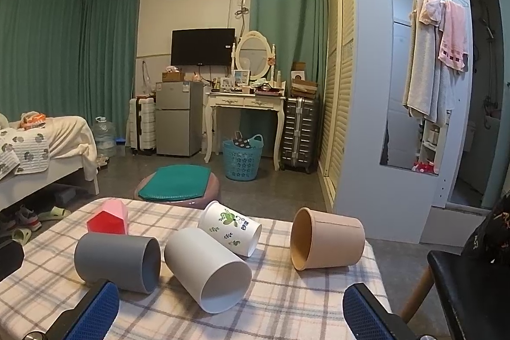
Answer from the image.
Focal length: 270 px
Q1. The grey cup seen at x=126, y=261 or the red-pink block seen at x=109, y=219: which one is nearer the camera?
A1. The grey cup

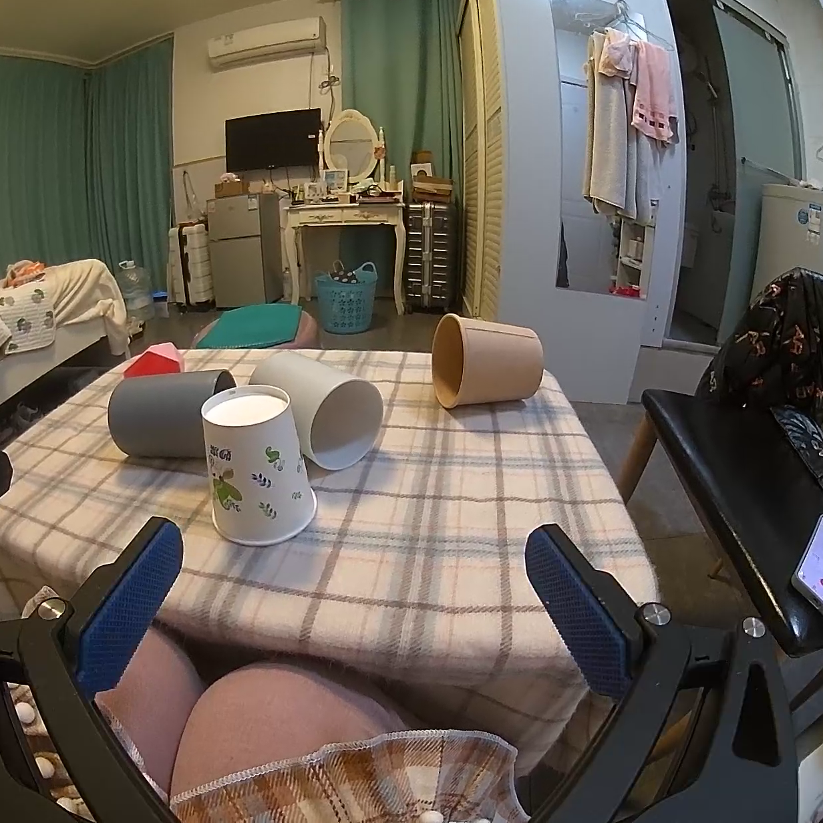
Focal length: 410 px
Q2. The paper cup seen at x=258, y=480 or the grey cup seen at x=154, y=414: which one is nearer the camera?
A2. The paper cup

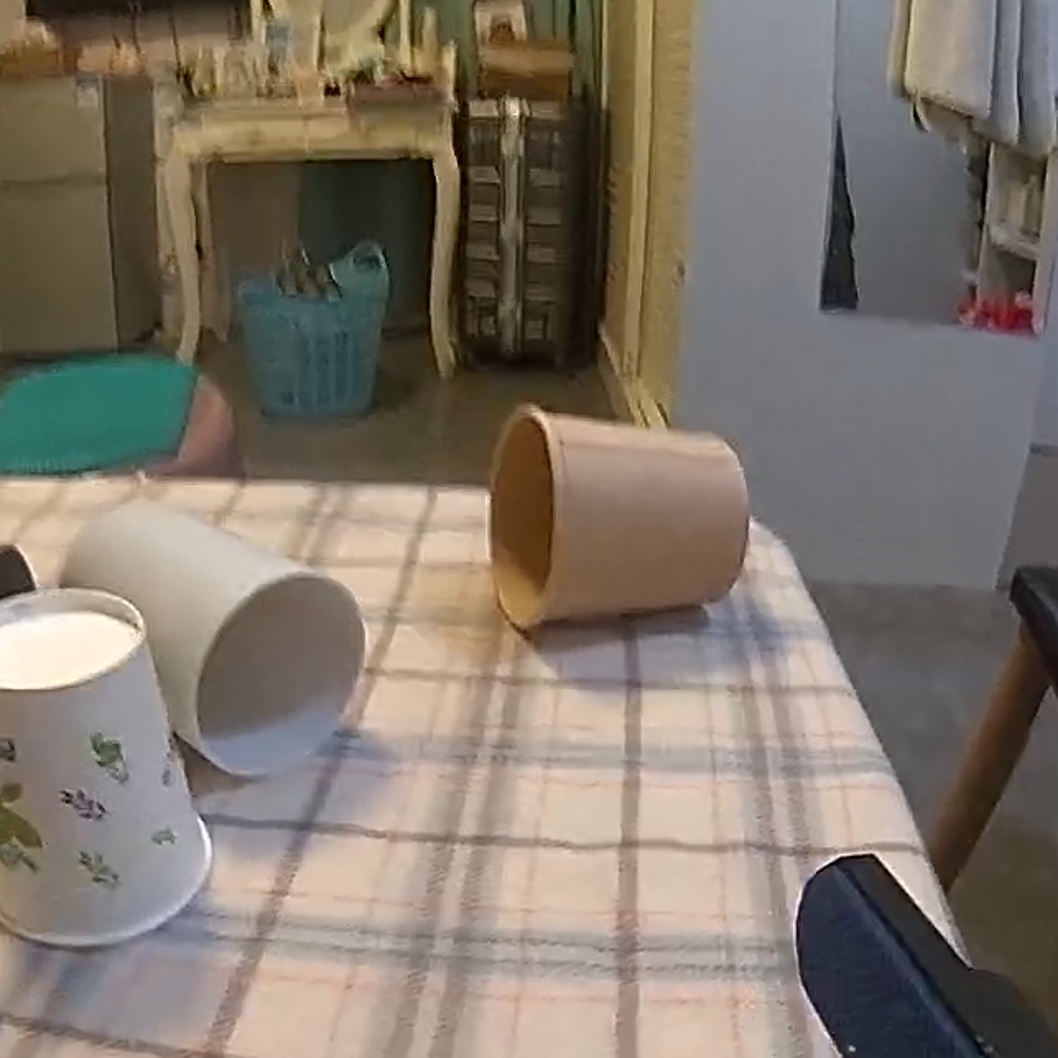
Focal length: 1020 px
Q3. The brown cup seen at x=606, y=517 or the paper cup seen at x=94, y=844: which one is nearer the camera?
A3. The paper cup

